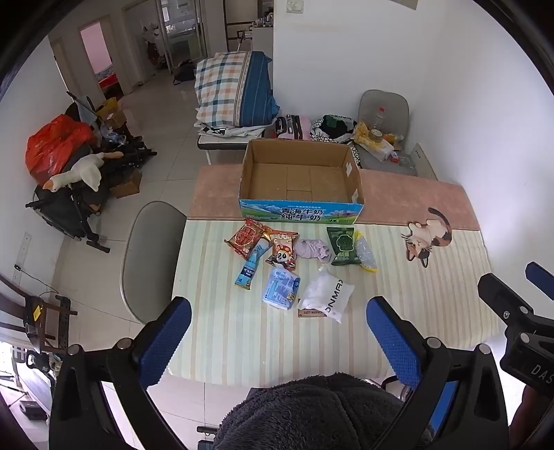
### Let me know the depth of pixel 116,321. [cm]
Approximately 108.5 centimeters.

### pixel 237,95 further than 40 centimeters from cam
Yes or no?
Yes.

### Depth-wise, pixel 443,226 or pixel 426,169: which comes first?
Pixel 443,226.

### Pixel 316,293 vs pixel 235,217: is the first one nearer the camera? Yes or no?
Yes.

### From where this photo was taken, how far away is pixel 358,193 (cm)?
Approximately 58.6 centimeters.

